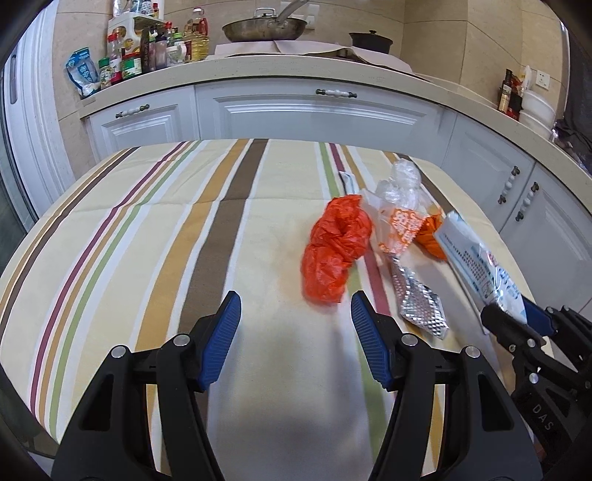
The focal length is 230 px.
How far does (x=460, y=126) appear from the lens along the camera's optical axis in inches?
21.15

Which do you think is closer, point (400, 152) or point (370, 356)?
point (370, 356)

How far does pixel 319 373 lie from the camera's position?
124 mm

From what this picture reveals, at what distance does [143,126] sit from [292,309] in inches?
26.56

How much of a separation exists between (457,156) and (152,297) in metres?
0.841

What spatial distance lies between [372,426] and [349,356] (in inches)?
2.07

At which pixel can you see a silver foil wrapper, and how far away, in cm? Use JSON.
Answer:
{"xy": [420, 300], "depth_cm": 14.6}

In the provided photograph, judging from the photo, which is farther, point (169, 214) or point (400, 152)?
point (400, 152)

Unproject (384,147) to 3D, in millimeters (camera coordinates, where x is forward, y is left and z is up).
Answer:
(681, -294, 306)

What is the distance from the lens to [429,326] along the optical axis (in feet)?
0.441

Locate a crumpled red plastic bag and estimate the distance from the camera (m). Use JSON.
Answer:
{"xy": [335, 252], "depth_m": 0.160}

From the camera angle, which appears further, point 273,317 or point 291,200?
point 291,200

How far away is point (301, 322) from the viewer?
151 millimetres

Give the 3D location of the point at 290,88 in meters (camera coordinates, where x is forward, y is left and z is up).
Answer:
(0.518, 0.018, 0.405)

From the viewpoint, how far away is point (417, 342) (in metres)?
0.071

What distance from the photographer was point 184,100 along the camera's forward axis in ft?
1.580

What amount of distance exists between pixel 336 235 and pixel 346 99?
576 millimetres

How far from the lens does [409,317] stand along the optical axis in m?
0.147

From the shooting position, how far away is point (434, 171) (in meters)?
0.373
